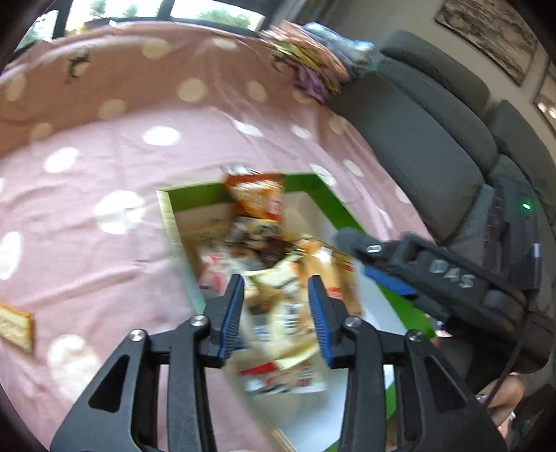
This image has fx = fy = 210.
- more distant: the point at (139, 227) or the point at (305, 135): the point at (305, 135)
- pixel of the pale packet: (278, 306)
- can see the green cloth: 0
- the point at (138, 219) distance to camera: 0.220m
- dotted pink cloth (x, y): (115, 156)
